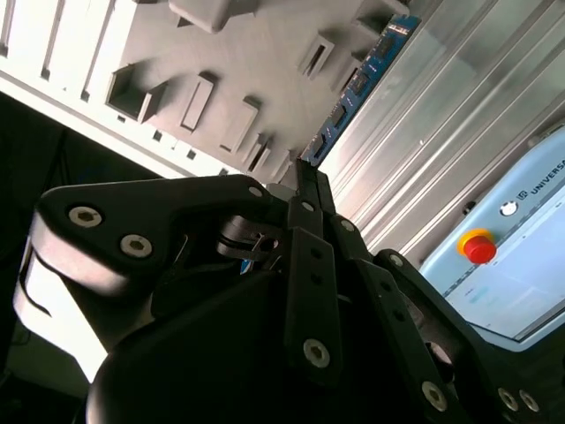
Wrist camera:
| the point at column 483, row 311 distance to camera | 0.442 metres. |
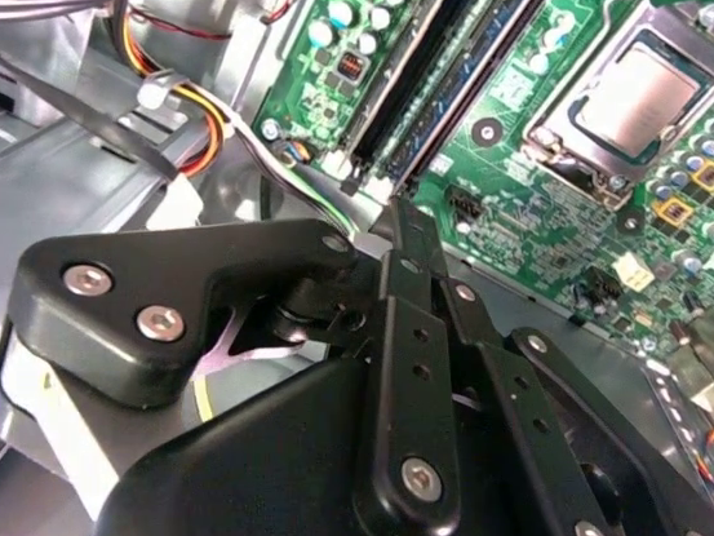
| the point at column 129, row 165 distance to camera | 0.145 metres. |
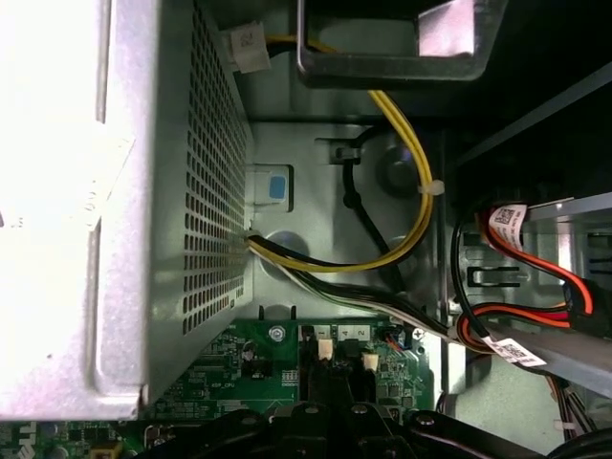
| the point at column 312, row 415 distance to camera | 0.104 metres. |
